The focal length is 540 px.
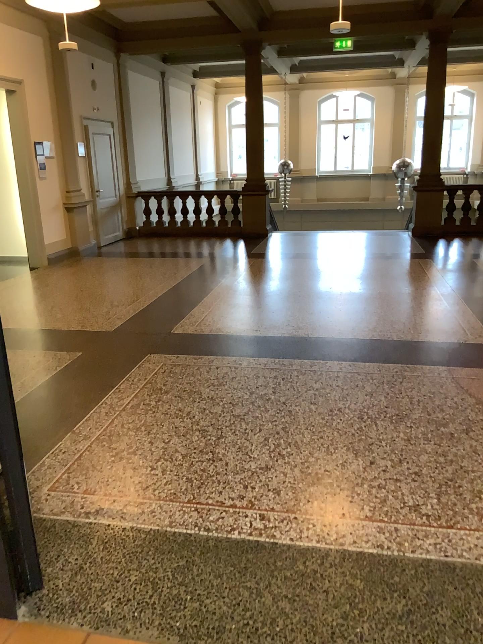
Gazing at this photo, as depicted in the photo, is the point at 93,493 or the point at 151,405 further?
the point at 151,405

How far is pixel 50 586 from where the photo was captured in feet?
6.36

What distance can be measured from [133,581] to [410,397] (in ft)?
6.90

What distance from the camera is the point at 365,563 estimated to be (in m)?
2.04

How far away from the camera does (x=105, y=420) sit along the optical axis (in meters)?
3.20

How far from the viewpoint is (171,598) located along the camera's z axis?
188 cm

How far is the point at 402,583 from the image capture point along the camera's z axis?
1.93m

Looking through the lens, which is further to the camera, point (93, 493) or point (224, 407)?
point (224, 407)

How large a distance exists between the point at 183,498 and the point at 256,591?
0.64m

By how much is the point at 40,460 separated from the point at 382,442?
182 centimetres

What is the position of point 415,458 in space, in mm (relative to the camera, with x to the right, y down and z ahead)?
(884, 723, 2709)

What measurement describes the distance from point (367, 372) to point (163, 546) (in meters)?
2.13

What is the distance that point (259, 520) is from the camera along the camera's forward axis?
228cm

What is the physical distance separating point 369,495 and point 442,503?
313mm

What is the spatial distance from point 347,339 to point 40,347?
2562 mm

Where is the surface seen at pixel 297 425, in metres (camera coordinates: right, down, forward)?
(0.33, 0.64, 3.09)

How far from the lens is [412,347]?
4.26m

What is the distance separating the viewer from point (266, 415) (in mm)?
3217

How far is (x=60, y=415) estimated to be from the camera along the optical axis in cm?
330

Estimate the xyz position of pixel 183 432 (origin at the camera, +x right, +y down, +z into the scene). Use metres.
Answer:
(-0.32, 0.67, 3.03)
